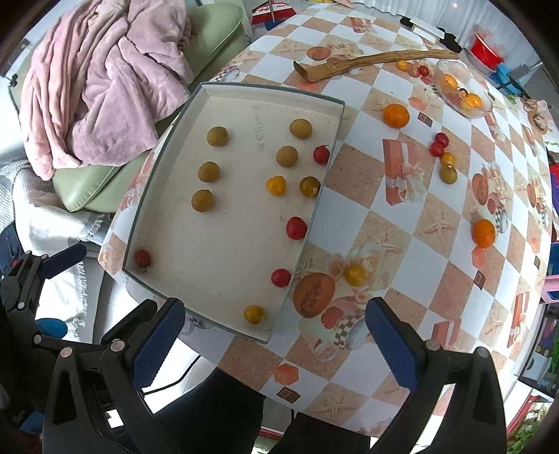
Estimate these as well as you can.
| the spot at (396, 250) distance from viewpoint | 22.1 cm. |
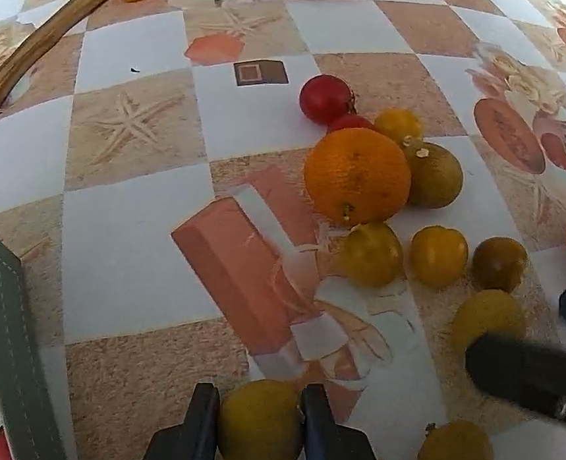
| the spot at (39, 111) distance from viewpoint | 18.0 cm. |
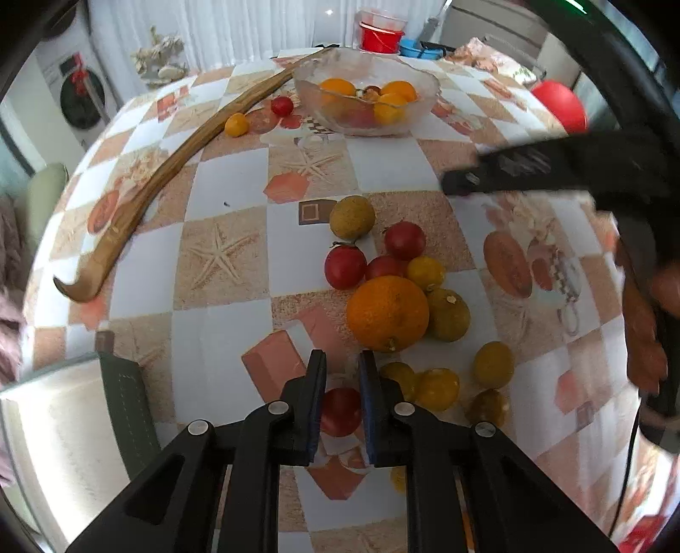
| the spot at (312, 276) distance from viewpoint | 14.7 cm. |
